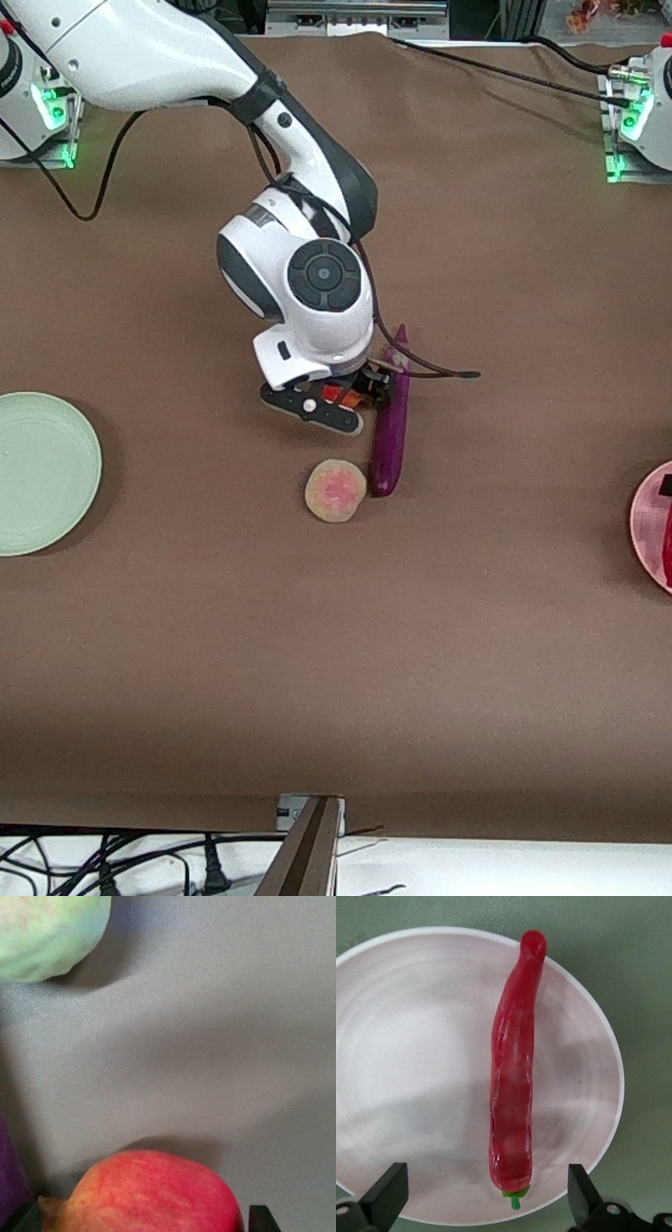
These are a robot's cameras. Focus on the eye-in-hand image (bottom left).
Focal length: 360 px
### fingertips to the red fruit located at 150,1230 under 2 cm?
No.

